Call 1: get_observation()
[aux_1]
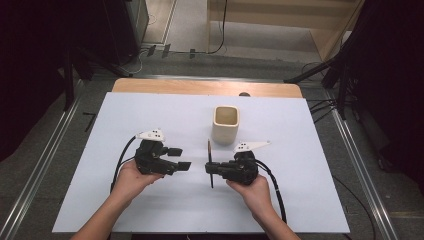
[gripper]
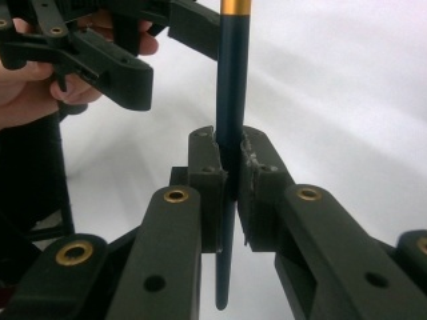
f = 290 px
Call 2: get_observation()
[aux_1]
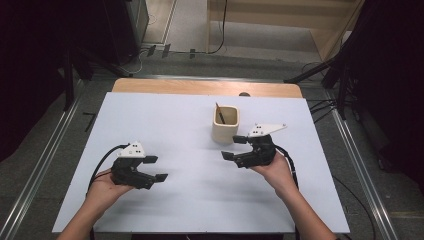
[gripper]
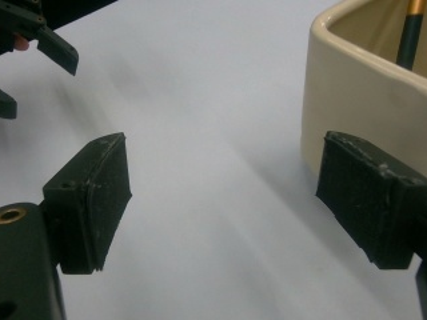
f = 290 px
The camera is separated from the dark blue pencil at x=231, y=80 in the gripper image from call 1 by 91 mm.
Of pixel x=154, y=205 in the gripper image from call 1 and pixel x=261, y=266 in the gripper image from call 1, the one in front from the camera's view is pixel x=154, y=205 in the gripper image from call 1.
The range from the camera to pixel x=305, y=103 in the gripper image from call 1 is 223 mm.
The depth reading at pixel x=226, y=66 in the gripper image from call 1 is 90 mm.
